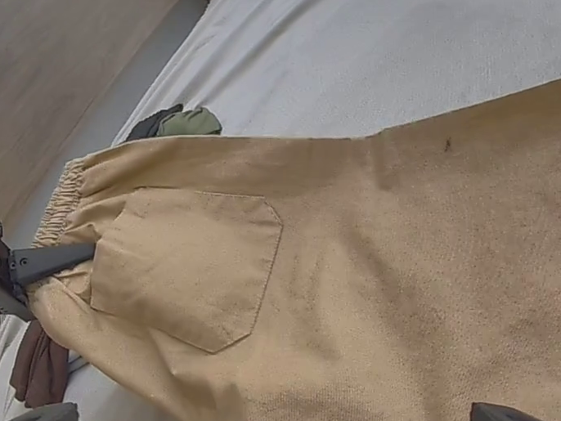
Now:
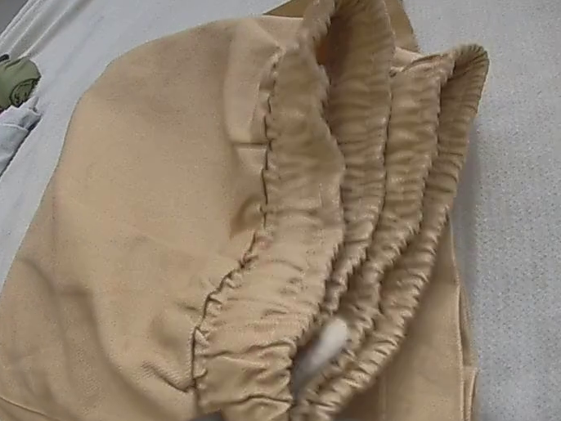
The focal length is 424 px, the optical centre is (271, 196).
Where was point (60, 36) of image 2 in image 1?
[235, 86]
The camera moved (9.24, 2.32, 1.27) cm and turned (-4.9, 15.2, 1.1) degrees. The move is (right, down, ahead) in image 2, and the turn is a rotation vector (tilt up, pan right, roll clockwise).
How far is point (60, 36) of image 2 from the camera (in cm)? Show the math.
Same point in image 1: (235, 86)
Lens distortion: too large to triangulate
Depth ≈ 57.4 cm
